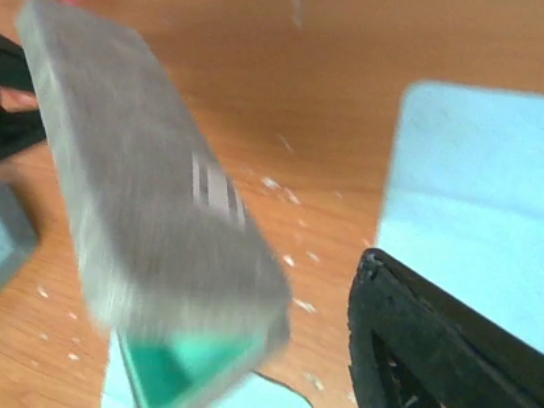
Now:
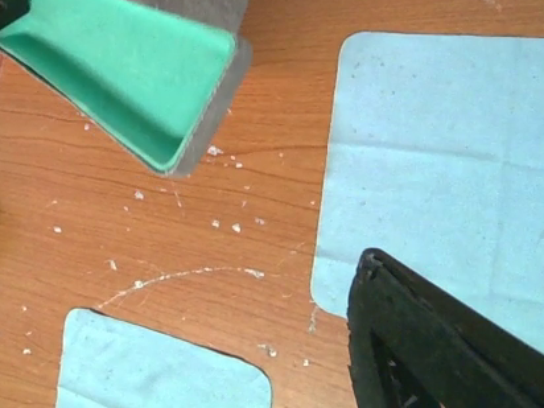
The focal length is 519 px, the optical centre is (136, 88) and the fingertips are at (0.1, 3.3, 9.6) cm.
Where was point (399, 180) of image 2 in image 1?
[457, 231]
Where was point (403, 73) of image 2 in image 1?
[467, 126]
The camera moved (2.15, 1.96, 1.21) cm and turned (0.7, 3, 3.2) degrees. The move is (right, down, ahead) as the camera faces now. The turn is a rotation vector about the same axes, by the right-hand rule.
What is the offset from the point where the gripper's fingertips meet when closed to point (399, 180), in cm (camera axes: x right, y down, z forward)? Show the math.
Match in image 1: (457, 231)
Lens distortion: small
Without the rotation = (457, 231) rotated by (-0.7, -3, -3.2) degrees = (429, 216)
Disparity in y = 216 − 180 = 36 px
Pixels from centre = 216 − 88 = 128 px
Depth = (focal length × move down − pixels from centre × move ahead) ÷ disparity = (519 × 1.96 − 128 × 1.21) ÷ 36 = (1017.24 − 154.88) ÷ 36 = 862.36 ÷ 36 = 24.0 cm
Right of the camera = (x − centre x) × depth ÷ focal length = (399 − 136) × 24.0 ÷ 519 = 12.2 cm
Down from the camera = (y − centre y) × depth ÷ focal length = (180 − 88) × 24.0 ÷ 519 = 4.3 cm
From the fingertips = (right, down, depth) − fingertips = (12.2, 4.3, 24.0) − (0.1, 3.3, 9.6) = (12.1, 1.0, 14.4) cm
Between the fingers? no
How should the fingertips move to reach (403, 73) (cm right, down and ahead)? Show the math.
Match in image 1: (467, 126)
Lens distortion: small
Without the rotation = (467, 126) rotated by (-0.7, -3, -3.2) degrees = (432, 114)
Disparity in y = 114 − 73 = 41 px
Pixels from centre = 114 − 88 = 26 px
Depth = (focal length × move down − pixels from centre × move ahead) ÷ disparity = (519 × 1.96 − 26 × 1.21) ÷ 41 = (1017.24 − 31.46) ÷ 41 = 985.78 ÷ 41 = 24.0 cm
Right of the camera = (x − centre x) × depth ÷ focal length = (403 − 136) × 24.0 ÷ 519 = 12.3 cm
Down from the camera = (y − centre y) × depth ÷ focal length = (73 − 88) × 24.0 ÷ 519 = -0.7 cm
From the fingertips = (right, down, depth) − fingertips = (12.3, -0.7, 24.0) − (0.1, 3.3, 9.6) = (12.2, -4.0, 14.4) cm
Between the fingers? no
